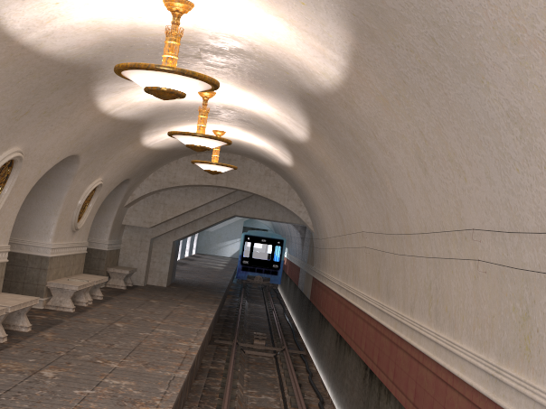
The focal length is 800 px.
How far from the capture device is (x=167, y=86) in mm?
7344

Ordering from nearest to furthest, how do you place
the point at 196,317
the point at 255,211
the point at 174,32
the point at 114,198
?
1. the point at 174,32
2. the point at 196,317
3. the point at 114,198
4. the point at 255,211

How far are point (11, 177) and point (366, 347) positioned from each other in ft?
18.5

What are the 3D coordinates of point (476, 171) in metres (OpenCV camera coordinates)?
(1.44, -0.24, 5.65)

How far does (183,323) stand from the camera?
15844 mm

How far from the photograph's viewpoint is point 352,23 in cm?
605

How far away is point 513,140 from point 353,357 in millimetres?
9428

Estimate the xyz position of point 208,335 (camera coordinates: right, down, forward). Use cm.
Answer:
(-128, 259, 1612)

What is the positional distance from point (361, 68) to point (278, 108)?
197 inches

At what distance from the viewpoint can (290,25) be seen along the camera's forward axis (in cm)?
718

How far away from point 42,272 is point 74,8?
28.3ft

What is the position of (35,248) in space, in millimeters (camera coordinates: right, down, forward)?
(-4475, 828, 15233)

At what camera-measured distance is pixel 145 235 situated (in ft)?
77.0

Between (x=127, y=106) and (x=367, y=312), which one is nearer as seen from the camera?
(x=367, y=312)

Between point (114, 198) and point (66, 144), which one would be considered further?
point (114, 198)

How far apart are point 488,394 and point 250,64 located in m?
5.22

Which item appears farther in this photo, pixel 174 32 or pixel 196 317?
pixel 196 317

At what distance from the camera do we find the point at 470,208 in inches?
241

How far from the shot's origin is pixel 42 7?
23.9 feet

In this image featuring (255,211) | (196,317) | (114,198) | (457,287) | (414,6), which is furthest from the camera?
(255,211)

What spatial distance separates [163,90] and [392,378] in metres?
4.50

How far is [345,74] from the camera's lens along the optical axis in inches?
294

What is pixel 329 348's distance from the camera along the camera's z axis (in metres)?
17.3
